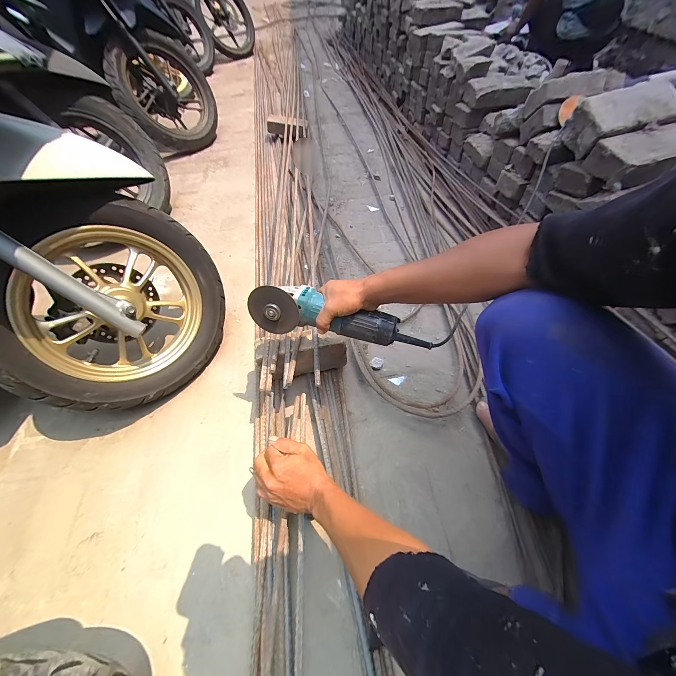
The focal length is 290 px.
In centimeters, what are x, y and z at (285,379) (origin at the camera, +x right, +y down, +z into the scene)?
(-10.8, 8.5, 58.9)

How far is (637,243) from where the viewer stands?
0.751 feet

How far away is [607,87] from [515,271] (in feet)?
3.005

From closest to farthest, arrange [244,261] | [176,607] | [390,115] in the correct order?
[176,607], [244,261], [390,115]

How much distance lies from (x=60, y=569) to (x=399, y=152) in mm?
1787

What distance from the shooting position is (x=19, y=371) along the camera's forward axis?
511mm

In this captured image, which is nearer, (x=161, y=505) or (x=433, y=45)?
(x=161, y=505)

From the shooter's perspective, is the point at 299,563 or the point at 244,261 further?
the point at 244,261

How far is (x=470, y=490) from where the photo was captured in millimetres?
601

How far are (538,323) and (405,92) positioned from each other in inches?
72.92

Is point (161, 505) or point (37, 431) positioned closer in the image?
point (161, 505)

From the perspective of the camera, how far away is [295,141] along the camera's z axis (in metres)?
1.471

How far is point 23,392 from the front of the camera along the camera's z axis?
52.5 cm

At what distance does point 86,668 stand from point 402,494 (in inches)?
19.55

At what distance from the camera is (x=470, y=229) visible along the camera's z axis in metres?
1.043

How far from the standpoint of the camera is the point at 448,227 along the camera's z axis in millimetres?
1070

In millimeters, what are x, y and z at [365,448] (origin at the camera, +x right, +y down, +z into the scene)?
(61, 249, 646)

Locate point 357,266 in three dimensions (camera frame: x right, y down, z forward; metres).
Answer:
(0.066, -0.243, 0.973)

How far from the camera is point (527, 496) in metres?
0.511

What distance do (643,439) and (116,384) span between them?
2.803 feet

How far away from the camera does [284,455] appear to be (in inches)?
18.13

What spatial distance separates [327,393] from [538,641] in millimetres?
558

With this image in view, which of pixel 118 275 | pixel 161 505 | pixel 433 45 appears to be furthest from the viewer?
pixel 433 45
